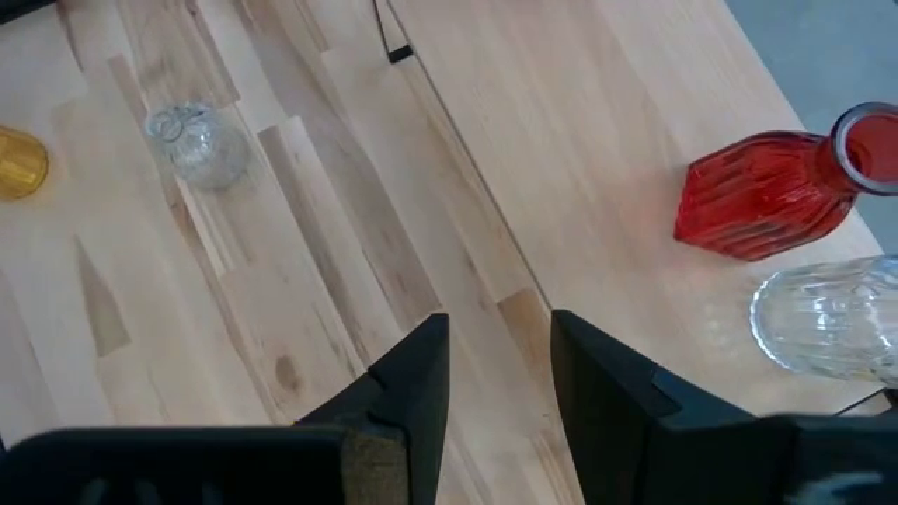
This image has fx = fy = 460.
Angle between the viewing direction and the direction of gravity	8 deg
